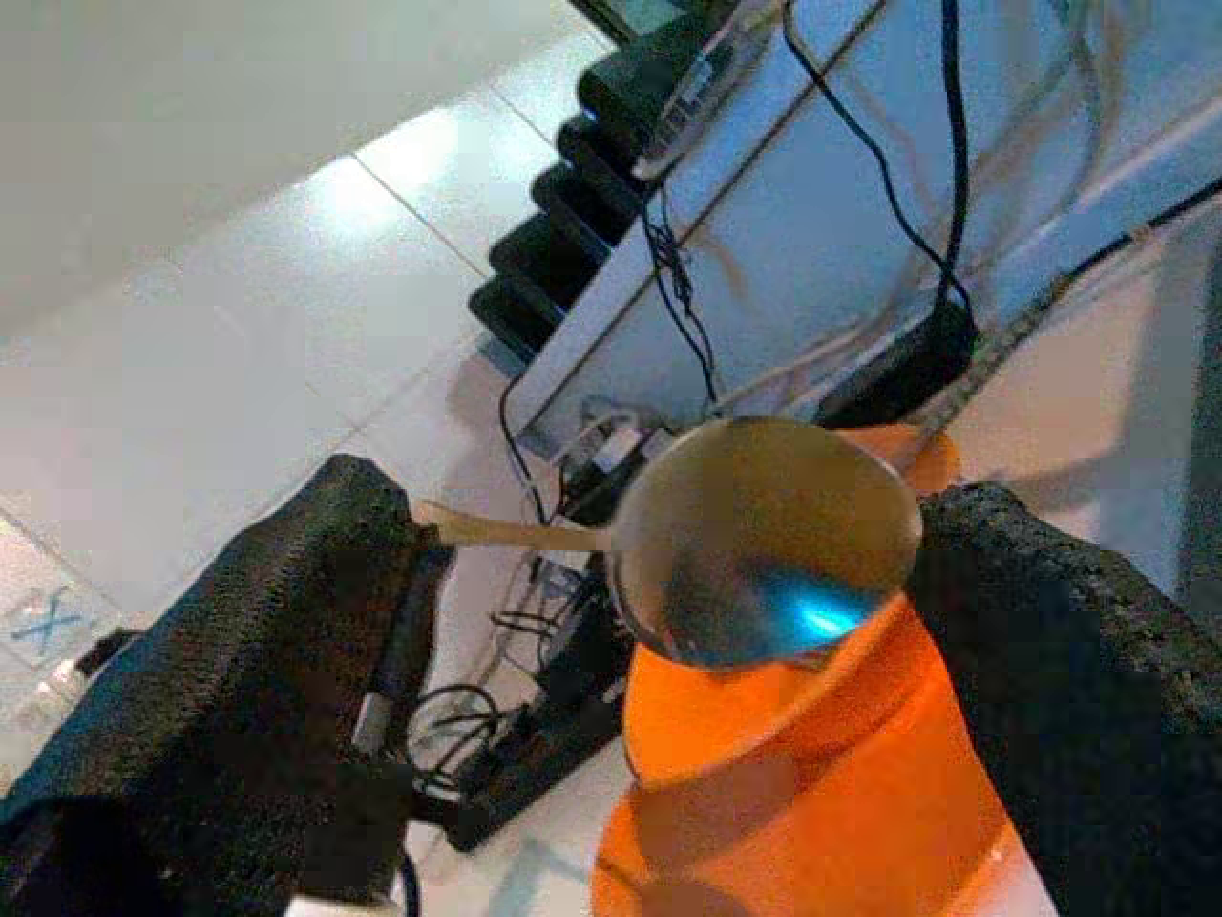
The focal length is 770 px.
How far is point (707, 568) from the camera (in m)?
0.10
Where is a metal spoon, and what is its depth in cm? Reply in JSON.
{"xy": [766, 539], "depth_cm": 9.4}
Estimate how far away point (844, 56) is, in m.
0.44
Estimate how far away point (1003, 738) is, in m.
0.08
